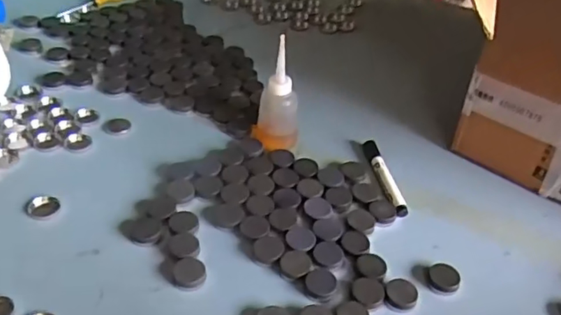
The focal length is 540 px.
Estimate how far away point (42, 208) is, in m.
0.621
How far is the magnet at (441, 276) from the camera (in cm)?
57.7
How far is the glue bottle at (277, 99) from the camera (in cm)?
69.7
